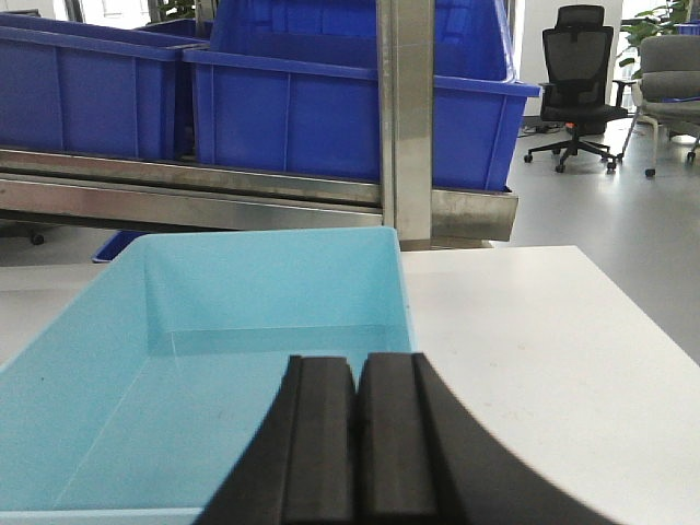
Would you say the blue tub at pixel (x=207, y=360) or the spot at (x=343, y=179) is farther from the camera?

The spot at (x=343, y=179) is further away.

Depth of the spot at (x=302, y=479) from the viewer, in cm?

Its depth is about 7.6 cm.

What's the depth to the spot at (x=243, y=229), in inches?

Looks like 28.5 in.

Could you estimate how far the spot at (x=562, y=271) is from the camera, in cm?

The depth is 62.2 cm.

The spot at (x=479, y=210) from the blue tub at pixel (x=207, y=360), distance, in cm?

43.1 cm

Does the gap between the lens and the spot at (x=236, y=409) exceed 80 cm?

no

